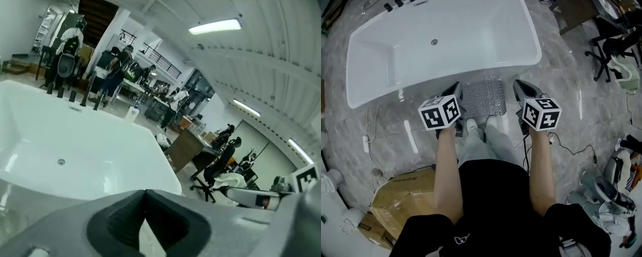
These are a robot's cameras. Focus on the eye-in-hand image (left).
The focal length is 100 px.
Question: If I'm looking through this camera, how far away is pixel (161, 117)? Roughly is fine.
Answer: ~4.2 meters.

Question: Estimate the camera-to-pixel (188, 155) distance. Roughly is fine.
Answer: ~1.5 meters.

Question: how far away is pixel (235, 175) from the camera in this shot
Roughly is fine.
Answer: ~1.2 meters.

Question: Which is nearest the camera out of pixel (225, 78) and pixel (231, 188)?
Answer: Pixel (231, 188).

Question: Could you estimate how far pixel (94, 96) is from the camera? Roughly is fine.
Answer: ~2.1 meters.

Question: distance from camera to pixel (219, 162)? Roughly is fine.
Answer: ~1.5 meters.

